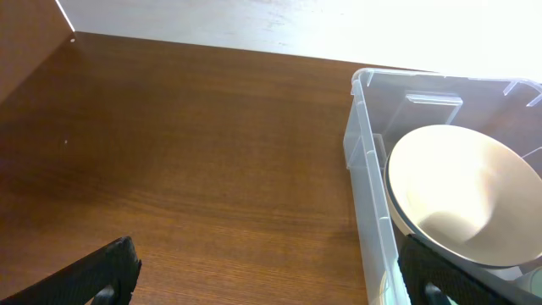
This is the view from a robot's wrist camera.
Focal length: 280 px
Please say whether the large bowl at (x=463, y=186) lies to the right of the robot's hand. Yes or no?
Yes
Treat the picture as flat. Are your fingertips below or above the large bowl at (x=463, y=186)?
Below
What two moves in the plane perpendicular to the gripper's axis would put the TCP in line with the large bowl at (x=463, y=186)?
293 mm to the right; 158 mm down
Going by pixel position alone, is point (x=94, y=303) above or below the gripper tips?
Below
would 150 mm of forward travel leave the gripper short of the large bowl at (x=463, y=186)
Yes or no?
Yes
